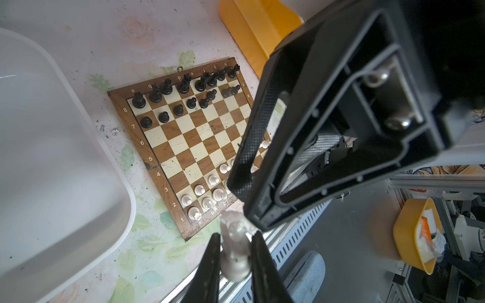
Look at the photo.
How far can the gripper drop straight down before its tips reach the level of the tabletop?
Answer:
around 21.5 cm
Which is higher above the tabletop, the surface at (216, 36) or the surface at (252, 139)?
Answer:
the surface at (252, 139)
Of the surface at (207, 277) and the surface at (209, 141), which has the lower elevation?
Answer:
the surface at (209, 141)
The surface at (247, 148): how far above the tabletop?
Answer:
around 22.6 cm
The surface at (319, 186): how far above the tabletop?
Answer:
around 25.4 cm
